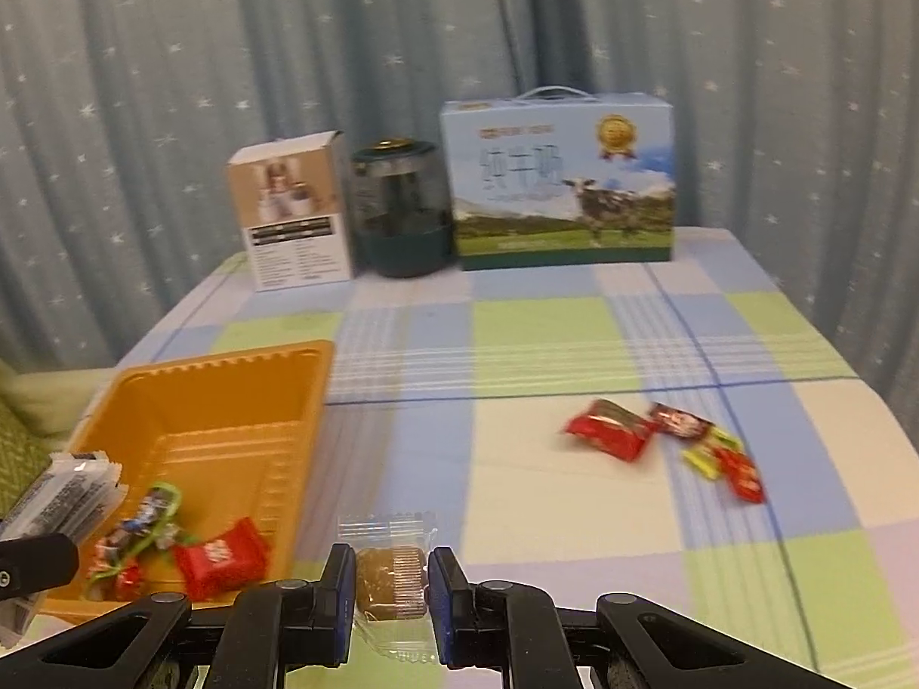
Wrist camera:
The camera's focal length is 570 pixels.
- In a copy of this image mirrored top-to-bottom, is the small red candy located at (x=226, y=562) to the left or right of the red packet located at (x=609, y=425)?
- left
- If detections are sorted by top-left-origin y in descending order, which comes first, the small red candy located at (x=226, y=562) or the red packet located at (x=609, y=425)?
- the small red candy
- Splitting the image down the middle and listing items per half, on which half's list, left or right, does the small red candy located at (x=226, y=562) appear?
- left
